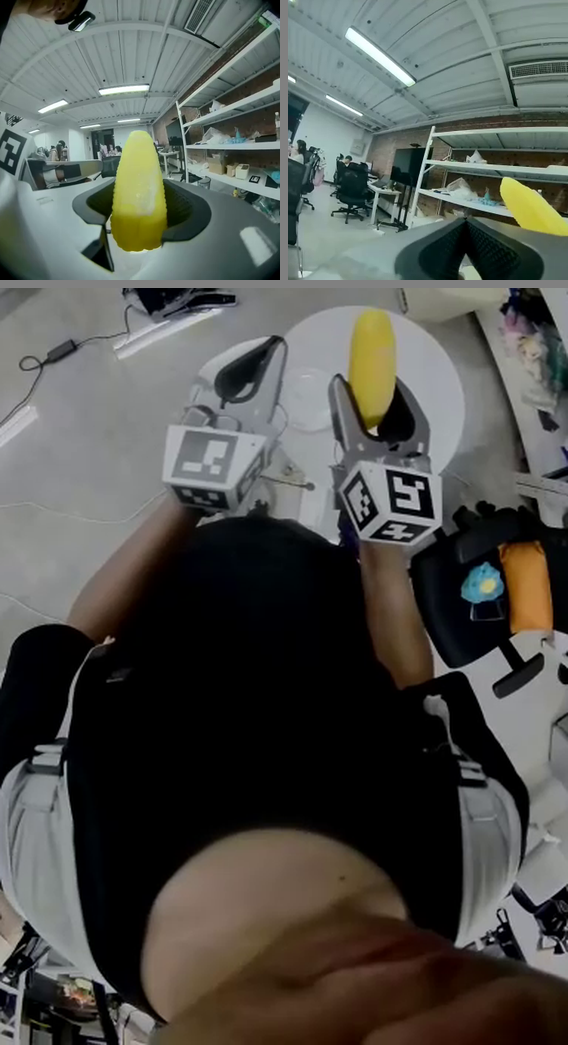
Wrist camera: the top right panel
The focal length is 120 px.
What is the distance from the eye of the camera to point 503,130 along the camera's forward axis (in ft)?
3.59

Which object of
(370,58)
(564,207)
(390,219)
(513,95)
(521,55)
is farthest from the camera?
(390,219)

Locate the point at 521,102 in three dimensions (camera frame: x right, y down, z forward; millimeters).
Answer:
(1292, -593, 1411)

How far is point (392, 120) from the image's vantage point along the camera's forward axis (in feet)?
14.04

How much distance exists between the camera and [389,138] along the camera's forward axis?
4.08 m

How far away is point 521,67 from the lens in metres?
1.07

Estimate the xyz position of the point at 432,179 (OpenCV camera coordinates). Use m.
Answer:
(0.067, 0.740, 2.247)

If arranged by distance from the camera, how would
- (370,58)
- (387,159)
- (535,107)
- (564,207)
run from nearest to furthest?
1. (564,207)
2. (535,107)
3. (370,58)
4. (387,159)

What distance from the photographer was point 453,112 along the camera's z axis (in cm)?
236.6

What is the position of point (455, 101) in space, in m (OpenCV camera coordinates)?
(0.530, -0.801, 2.436)

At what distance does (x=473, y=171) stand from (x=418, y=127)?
203.5 centimetres

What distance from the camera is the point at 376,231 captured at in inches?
71.71

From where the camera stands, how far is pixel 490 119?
190.7 cm

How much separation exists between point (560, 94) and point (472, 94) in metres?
1.42

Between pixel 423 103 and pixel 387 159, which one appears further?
pixel 387 159

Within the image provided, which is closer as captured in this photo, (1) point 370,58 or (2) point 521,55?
(2) point 521,55

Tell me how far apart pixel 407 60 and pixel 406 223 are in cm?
293.1

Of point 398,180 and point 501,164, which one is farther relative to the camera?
point 398,180

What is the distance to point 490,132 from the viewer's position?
1.18m

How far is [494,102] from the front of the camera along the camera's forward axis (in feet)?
6.65

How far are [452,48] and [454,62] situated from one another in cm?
20.2

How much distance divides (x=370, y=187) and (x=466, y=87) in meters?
2.68

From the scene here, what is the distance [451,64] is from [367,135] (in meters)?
4.58
